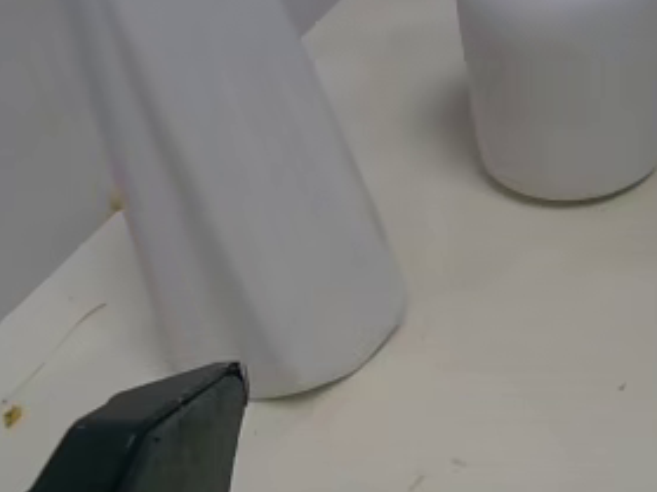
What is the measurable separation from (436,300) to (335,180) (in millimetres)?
65

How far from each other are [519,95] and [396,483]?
0.132 meters

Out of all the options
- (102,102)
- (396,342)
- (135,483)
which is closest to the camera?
(135,483)

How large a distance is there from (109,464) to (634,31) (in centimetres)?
25.7

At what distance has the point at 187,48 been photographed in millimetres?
229

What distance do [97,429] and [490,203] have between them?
0.272 metres

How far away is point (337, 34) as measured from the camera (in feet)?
1.523

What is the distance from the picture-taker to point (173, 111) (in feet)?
0.774

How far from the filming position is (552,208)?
32.9 centimetres

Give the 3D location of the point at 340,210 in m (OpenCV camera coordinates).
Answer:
(0.004, -0.010, 0.269)

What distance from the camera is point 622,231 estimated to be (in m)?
0.310

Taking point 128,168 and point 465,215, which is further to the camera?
point 465,215

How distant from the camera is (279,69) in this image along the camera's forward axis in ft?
0.801

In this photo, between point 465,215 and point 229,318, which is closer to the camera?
point 229,318

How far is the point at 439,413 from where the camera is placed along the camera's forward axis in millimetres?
270

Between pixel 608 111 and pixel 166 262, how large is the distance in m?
0.149

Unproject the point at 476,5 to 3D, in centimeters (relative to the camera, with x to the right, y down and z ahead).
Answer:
(4.7, -7.6, 29.7)

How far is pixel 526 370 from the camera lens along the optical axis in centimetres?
27.4

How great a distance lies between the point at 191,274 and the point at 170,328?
29 mm

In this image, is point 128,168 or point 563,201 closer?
point 128,168

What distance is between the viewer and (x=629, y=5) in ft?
0.934

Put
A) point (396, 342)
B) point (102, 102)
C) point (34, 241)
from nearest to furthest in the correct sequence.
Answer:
point (102, 102) → point (396, 342) → point (34, 241)

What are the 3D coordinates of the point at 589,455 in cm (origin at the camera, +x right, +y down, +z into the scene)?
(7.1, 5.7, 24.5)
